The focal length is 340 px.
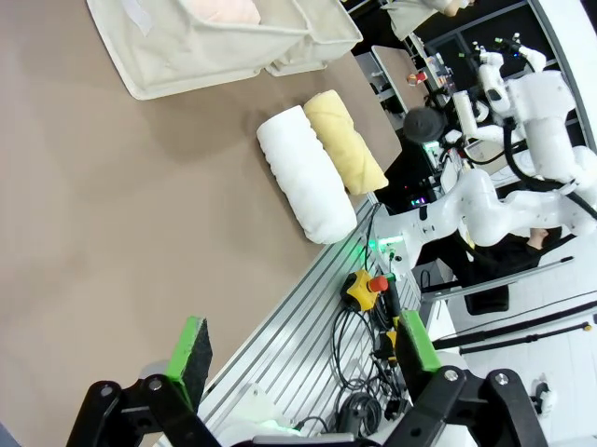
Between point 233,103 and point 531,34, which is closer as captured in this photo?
point 233,103

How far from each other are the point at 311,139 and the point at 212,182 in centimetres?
16.6

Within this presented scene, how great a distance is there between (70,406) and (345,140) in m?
0.590

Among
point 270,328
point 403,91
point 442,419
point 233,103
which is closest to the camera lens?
point 442,419

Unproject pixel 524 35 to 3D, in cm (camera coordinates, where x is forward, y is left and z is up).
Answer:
(282.2, -262.2, 223.6)

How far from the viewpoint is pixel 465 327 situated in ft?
8.397

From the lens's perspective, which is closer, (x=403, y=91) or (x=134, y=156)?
(x=134, y=156)

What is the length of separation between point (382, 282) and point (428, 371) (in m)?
0.727

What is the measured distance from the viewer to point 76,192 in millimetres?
276

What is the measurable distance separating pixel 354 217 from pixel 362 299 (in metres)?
0.352

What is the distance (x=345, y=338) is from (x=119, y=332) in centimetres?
60.2

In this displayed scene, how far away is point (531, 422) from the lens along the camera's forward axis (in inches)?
2.63

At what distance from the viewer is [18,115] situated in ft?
0.771

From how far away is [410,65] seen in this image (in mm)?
2343

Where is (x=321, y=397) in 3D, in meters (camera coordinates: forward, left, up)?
(0.653, -0.049, -0.355)

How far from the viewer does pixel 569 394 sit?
1.513m

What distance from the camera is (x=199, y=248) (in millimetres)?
374

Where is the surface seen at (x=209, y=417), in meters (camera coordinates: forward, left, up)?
(0.450, 0.135, -0.289)

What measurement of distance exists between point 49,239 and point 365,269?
0.818 m

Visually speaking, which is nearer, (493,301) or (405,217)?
(405,217)

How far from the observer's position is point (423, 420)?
7.3cm

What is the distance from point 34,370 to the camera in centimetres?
19.9

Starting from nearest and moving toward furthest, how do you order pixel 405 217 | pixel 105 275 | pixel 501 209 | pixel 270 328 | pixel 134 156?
pixel 105 275 < pixel 134 156 < pixel 270 328 < pixel 501 209 < pixel 405 217
